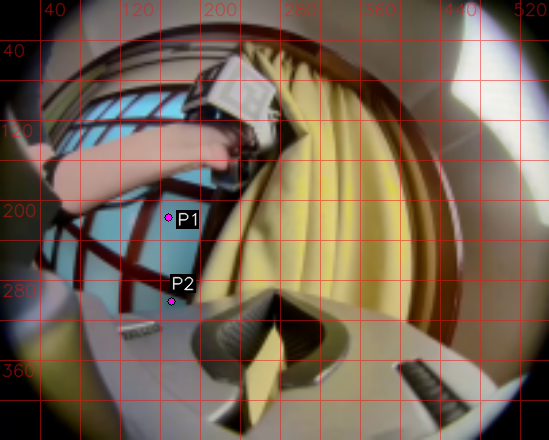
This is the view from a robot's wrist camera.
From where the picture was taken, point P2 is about 0.25m away.
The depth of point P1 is 0.30m.
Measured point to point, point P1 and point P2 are 0.22m apart.
